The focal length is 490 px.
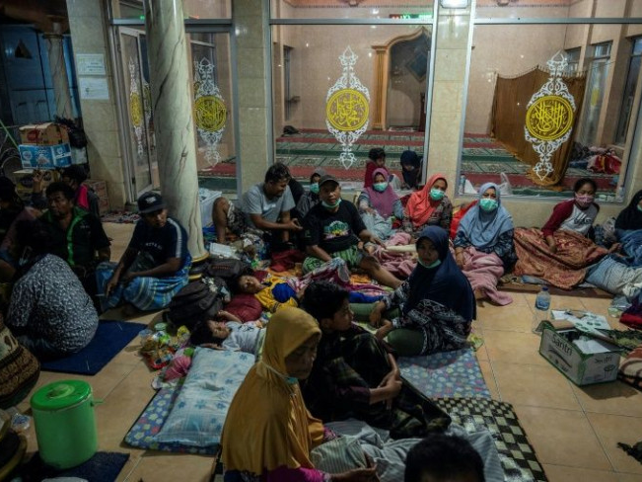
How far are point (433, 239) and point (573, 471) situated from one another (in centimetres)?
163

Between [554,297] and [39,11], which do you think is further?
[39,11]

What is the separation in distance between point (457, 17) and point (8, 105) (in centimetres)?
1017

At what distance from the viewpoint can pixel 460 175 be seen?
6.58m

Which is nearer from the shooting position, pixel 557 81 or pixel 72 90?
pixel 557 81

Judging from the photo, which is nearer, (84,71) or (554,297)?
(554,297)

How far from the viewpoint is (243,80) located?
6.67 meters

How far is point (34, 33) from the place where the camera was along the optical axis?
11.8 metres

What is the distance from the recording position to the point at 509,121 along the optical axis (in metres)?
6.55

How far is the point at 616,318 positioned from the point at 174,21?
4.75 meters

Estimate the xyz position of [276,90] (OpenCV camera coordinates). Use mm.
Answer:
(-622, -2118, 6947)

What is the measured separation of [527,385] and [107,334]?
10.7 feet

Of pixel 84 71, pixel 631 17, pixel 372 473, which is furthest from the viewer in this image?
pixel 84 71

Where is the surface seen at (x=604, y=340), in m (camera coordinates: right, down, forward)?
(2.05, 0.72, 3.51)

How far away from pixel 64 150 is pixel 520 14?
6.34 metres

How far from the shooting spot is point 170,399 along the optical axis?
3247mm

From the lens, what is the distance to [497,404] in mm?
3192

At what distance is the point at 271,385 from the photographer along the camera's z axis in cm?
184

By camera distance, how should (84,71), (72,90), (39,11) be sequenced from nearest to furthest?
(84,71), (39,11), (72,90)

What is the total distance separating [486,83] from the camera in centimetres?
631

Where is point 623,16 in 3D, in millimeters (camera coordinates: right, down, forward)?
(3707, -2747, 5913)

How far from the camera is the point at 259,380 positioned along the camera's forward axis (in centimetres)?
186

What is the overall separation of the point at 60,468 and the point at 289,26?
18.8 ft
